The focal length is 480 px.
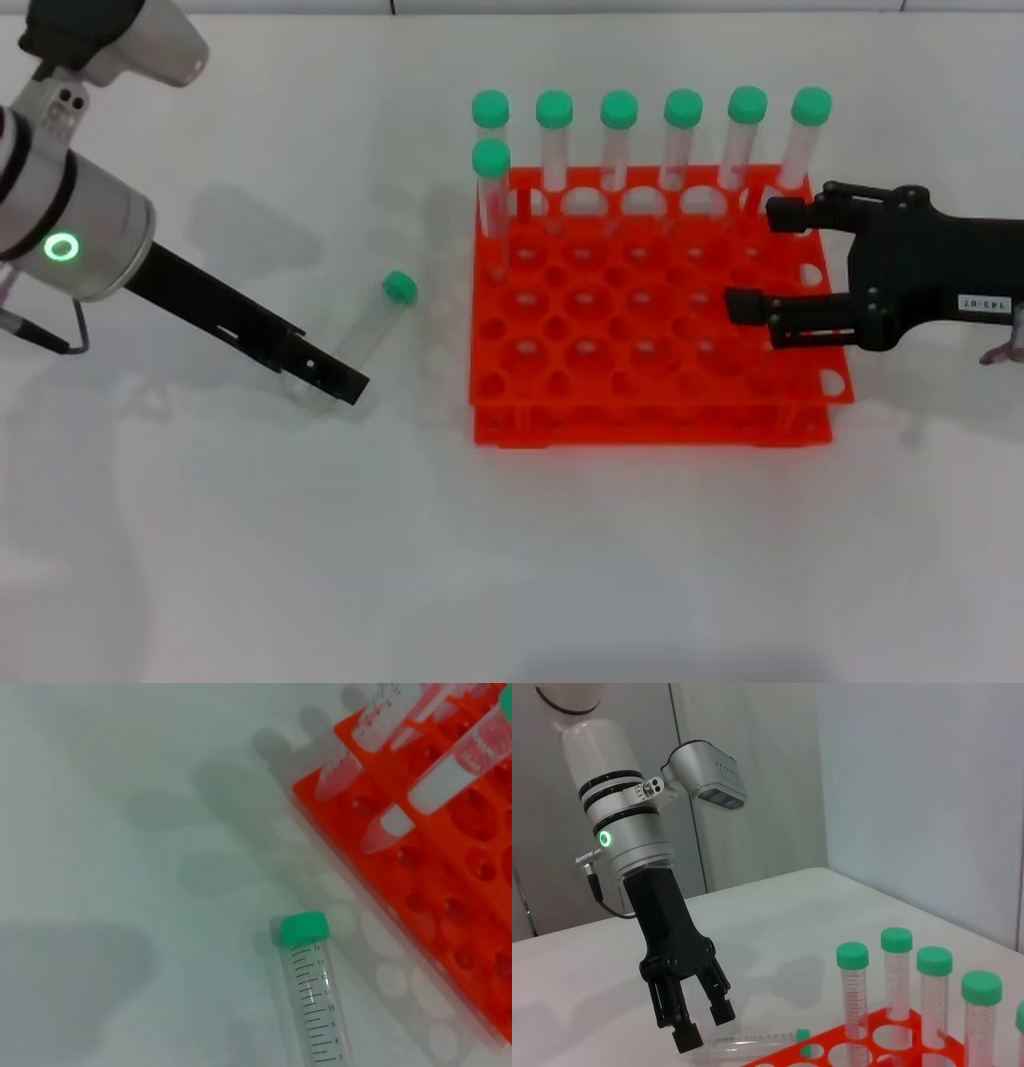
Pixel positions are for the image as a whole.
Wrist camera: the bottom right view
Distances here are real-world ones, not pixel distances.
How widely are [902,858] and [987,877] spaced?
0.493ft

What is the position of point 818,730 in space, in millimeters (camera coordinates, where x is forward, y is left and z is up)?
(840, -77, 252)

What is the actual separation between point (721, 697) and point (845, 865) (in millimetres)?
973

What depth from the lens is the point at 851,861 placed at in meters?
0.835

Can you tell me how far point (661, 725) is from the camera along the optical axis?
2.121 meters

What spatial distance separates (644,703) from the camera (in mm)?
2073

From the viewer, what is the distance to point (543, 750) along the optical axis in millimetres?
1967

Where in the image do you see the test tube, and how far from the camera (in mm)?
(753, 1042), 443 mm

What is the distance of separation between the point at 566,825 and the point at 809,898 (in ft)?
5.340

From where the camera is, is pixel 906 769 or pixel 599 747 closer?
pixel 599 747

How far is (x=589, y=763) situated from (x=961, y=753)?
1.334ft

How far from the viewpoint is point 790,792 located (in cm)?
129.1

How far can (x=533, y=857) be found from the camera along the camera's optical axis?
2.064 meters

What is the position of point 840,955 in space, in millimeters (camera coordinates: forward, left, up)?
(321, -44, -52)

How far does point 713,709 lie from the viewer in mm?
1690

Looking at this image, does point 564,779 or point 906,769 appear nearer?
point 906,769

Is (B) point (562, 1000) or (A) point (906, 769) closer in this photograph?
(B) point (562, 1000)

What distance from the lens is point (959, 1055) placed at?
30.9cm
